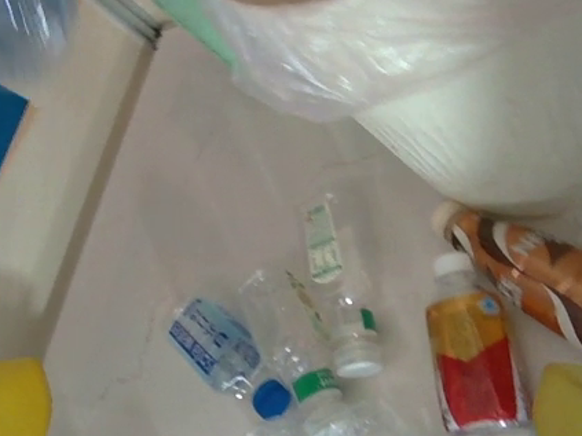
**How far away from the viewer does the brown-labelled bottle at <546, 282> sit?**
0.361 m

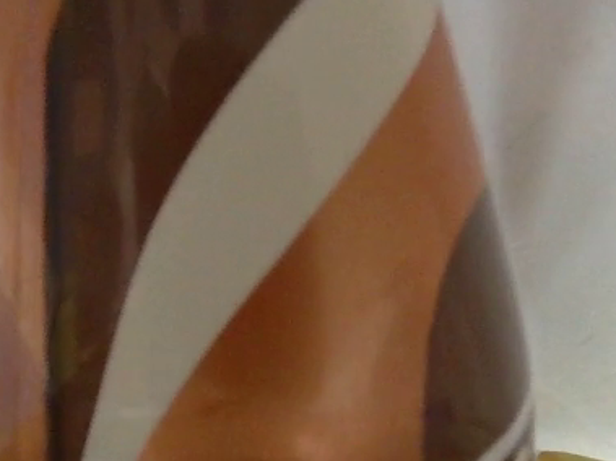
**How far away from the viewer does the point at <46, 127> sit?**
0.061 m

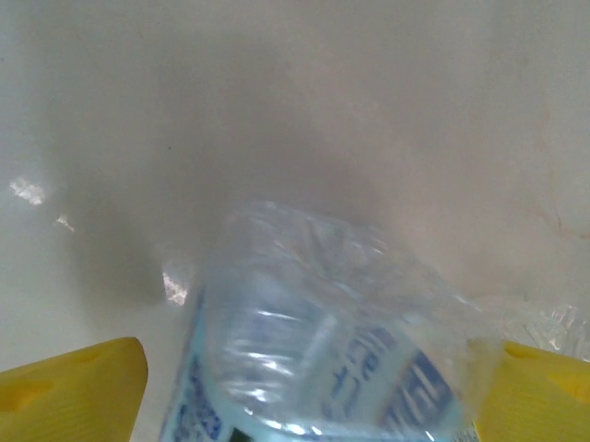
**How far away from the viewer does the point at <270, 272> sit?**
0.107 m

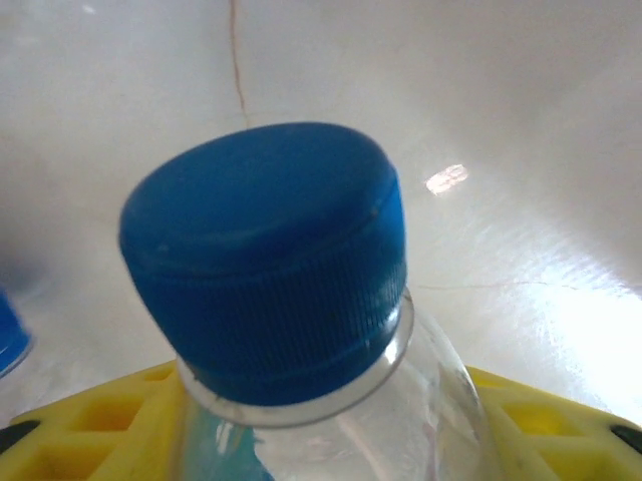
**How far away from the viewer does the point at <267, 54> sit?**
0.099 m

